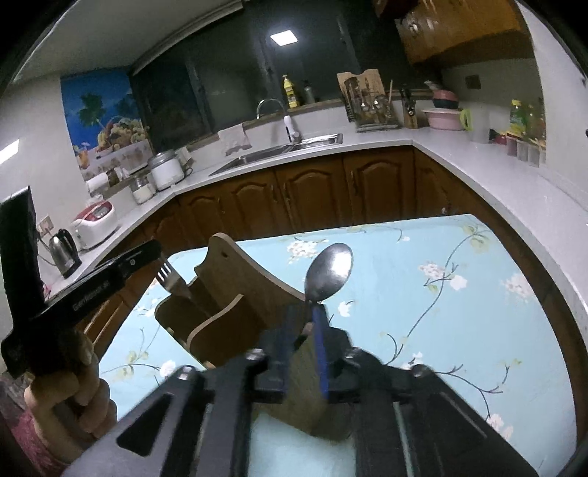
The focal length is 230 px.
- Pick the nearer of the spot at [469, 329] and the spot at [410, 281].
- The spot at [469, 329].
- Is the distance from the camera to the spot at [488, 217] greater than the distance to the spot at [225, 200]? Write 1 for yes and 0 for no.
- 0
- Less than 90 millimetres between the lens and the spot at [208, 358]? Write 1 for yes and 0 for no.
- 0
- Which is at a greater distance from the camera, the spot at [164, 130] or the spot at [308, 197]?
- The spot at [164, 130].
- Compute the norm of the vector from the spot at [410, 281] to the spot at [225, 200]. Report lengths in mm.
- Roughly 1199 millimetres.
